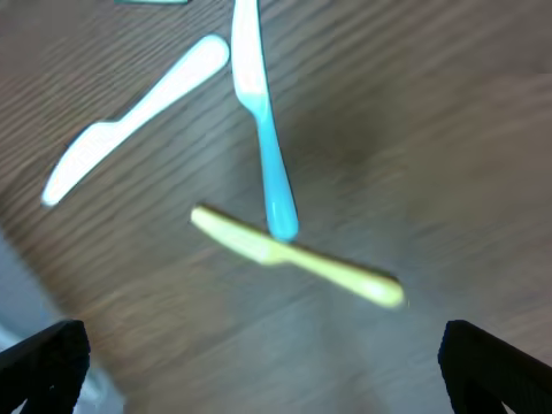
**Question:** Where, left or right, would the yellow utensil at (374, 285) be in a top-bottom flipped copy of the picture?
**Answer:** right

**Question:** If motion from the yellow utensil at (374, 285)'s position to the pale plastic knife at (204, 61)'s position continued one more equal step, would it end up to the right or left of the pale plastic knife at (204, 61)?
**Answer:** left

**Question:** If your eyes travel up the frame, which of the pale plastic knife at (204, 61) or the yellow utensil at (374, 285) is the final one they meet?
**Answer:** the pale plastic knife

